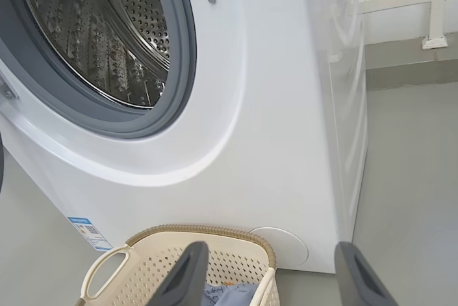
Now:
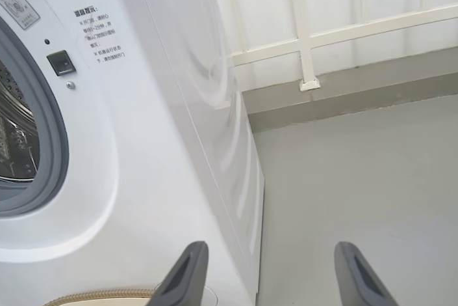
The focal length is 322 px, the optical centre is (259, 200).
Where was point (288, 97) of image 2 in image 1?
[408, 55]
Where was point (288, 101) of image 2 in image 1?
[407, 59]
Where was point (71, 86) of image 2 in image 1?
[212, 0]
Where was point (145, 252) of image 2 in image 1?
[249, 193]
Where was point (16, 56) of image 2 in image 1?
out of view
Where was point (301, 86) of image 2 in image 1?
[424, 44]
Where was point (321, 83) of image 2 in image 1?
[449, 41]
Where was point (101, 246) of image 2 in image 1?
[207, 180]
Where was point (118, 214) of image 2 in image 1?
[231, 149]
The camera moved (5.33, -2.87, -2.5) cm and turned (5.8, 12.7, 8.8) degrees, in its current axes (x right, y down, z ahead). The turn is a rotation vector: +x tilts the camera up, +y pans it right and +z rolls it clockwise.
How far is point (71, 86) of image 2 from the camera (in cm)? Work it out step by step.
In image 1: (212, 0)
Lens distortion: small
Without the rotation = (212, 0) rotated by (-5.8, -12.7, -8.8) degrees = (112, 46)
Shift in x = 112 - 71 = 41 px
Pixels from centre = 112 - 259 = -147 px
Depth = (focal length · move right - pixels from centre · move ahead) / shift = (322 · 5.33 - (-147) · (-2.5)) / 41 = (1716.26 - 367.5) / 41 = 1348.76 / 41 = 32.9 cm
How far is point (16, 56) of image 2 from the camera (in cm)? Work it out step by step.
In image 1: out of view, so can't triangulate
Estimated depth ≈ 31.5 cm
